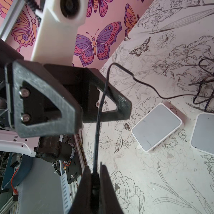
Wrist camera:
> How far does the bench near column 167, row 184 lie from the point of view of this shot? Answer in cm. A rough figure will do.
25 centimetres
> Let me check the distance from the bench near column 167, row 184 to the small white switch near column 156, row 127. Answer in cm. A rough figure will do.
11 centimetres
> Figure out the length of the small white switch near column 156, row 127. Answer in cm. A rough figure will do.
10 centimetres
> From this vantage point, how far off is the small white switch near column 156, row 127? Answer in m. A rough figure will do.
0.28 metres
